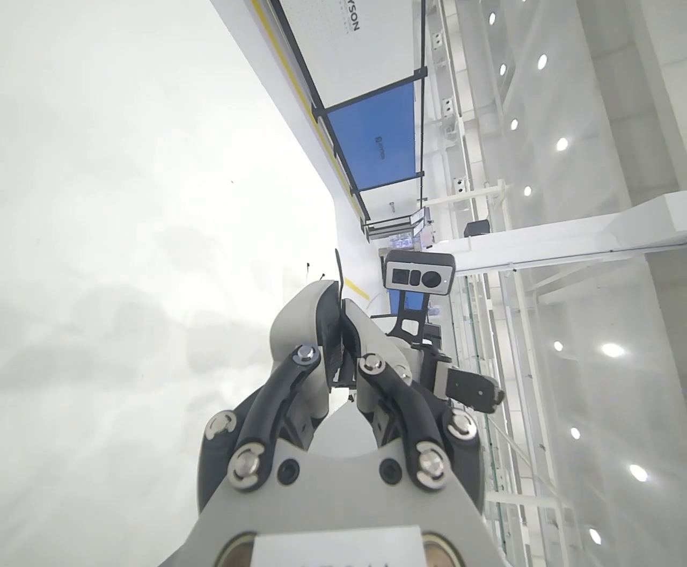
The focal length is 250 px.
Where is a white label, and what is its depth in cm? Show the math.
Location: (380, 546)
Edge pixels: (254, 546), (422, 546)
Span in the image = 422 - 254 = 168 px
Real span ~ 3.3 cm
Distance = focal length * real span / span in the image = 250 * 3.3 / 168 = 4.9 cm
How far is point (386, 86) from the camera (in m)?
2.028
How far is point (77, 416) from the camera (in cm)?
14.4
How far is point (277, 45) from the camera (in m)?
1.716
